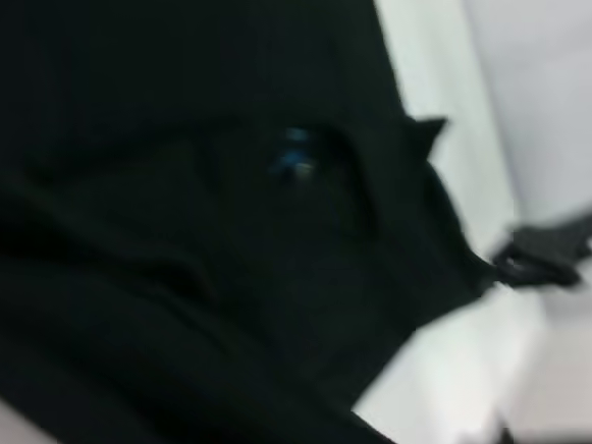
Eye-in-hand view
So how much further back is the spot at x=583, y=144 than the spot at x=359, y=161, then? Give it in centimeters. It's 36.8 centimetres farther away.
Between the spot at x=92, y=15 and the spot at x=451, y=73, how far is it? Give it in centimeters. roughly 51.1 centimetres
Need depth of the spot at x=570, y=177 from the camera. Give it in centimeters. 81.4 centimetres, roughly.
What distance is the spot at x=166, y=11 from the camera at? Give it in centimeters. Roughly 29.5 centimetres.
Camera-to-spot at x=451, y=73 range? Give it in centimeters. Around 69.0 centimetres.
If you measured straight from the spot at x=583, y=144 to the spot at x=166, y=11 with a ruler, what would you get? Give it in centimeters. My estimate is 65.5 centimetres.
What is the depth value of the spot at x=107, y=152? Give it in centimeters. Around 24.4 centimetres.
